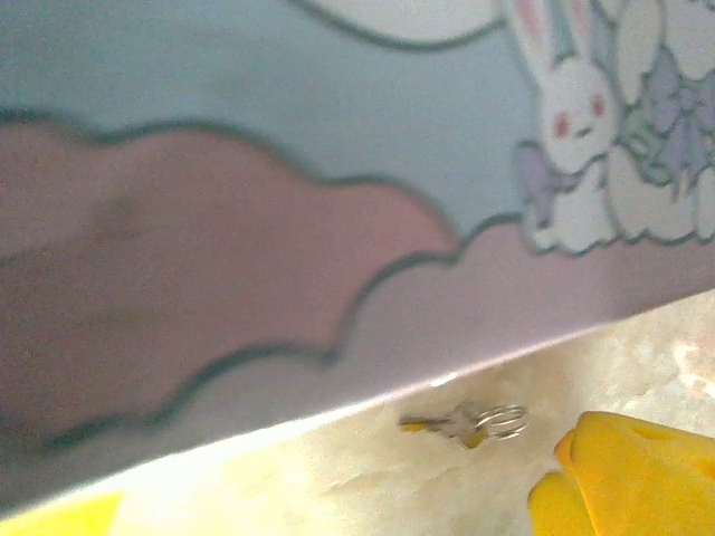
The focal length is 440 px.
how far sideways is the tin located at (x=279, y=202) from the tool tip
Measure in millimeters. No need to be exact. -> 6 millimeters left
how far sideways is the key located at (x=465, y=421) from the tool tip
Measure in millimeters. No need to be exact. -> 39 millimeters right
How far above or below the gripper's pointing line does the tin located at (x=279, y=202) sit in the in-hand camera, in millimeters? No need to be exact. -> 64 millimeters up
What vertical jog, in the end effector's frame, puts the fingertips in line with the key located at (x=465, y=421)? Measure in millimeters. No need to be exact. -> 50 millimeters down
